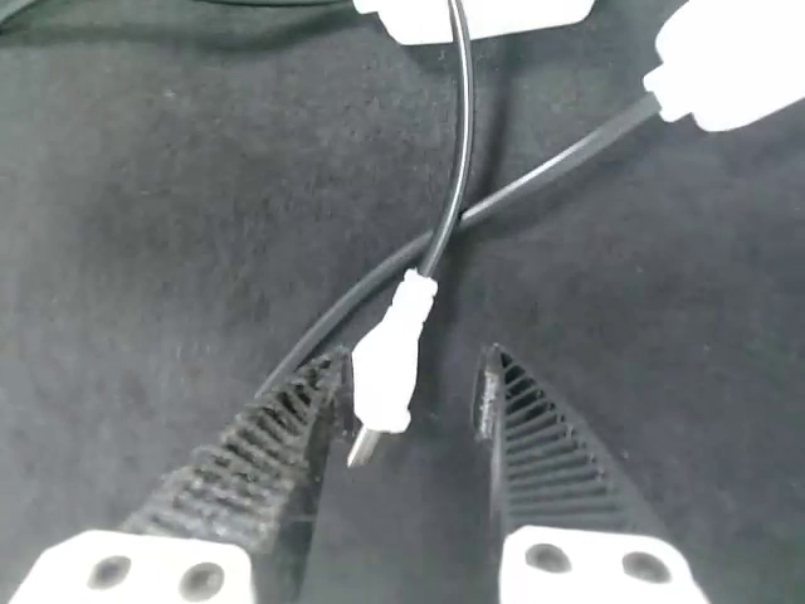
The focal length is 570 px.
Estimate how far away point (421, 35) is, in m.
0.145
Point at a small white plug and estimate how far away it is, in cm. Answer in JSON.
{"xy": [386, 352], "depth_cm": 13.4}
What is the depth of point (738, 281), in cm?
14.0
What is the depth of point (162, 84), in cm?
16.5
